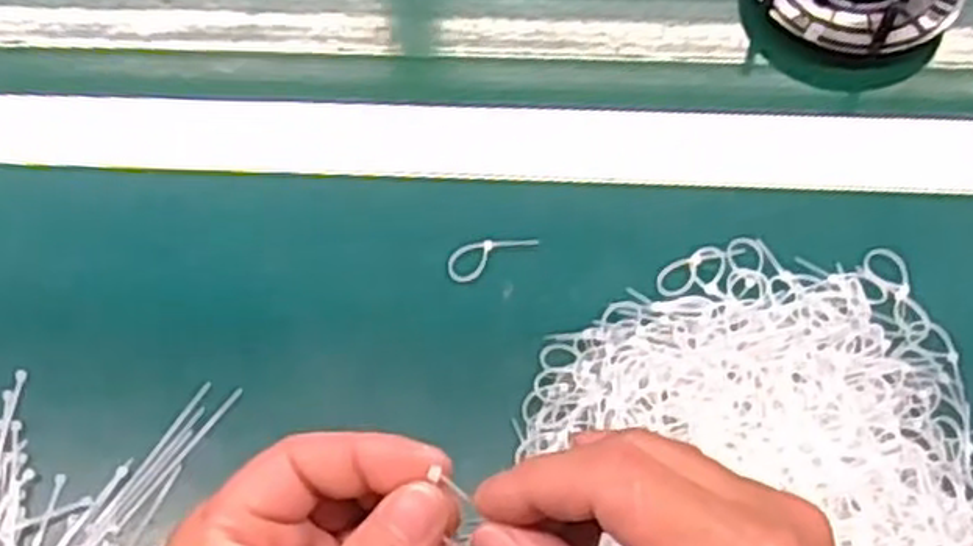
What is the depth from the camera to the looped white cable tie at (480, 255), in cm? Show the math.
Edges: (454, 283), (535, 239)
Actual span across the line of sight ≈ 4.2 cm
Span in pixels = √((535 - 454)² + (283 - 239)²) = 92 px
Focal length ≈ 1030 px
Depth = focal length · actual span / span in pixels = 1030 · 4.2 / 92 = 47.0 cm
